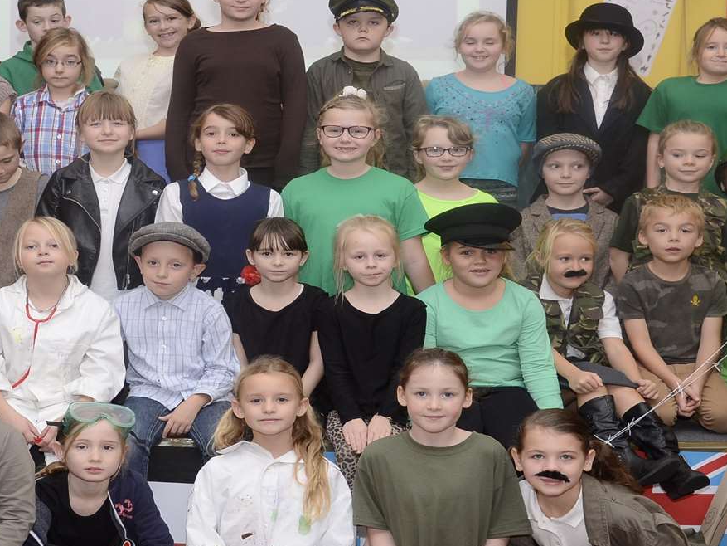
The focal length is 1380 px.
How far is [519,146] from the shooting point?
5.70 metres

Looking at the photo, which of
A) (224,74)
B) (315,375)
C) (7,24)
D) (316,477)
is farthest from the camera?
(7,24)

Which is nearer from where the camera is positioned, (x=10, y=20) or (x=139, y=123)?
(x=139, y=123)

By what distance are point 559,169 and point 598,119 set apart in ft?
1.95

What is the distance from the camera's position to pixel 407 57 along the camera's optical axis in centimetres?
723

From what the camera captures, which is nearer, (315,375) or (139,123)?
(315,375)

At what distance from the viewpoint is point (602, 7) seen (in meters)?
5.75

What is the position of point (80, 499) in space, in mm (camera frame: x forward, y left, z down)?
(3755, 783, 627)

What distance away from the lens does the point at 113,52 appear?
7116 mm

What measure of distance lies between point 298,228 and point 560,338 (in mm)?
1013

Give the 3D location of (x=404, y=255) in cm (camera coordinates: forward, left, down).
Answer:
(493, -15, -6)

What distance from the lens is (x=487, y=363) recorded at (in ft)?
14.6

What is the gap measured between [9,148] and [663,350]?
2408 mm

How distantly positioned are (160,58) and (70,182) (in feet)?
3.74

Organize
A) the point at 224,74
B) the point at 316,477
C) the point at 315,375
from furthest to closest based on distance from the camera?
1. the point at 224,74
2. the point at 315,375
3. the point at 316,477

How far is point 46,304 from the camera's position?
429cm

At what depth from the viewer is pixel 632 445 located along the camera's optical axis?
4548 millimetres

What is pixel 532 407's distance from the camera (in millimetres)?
4390

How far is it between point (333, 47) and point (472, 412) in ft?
10.8

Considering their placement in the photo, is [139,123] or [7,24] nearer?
[139,123]

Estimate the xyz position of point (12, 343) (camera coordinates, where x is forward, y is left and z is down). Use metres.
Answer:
(4.24, 1.10, 0.22)

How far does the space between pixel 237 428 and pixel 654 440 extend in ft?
4.80

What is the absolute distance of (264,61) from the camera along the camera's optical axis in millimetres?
5302
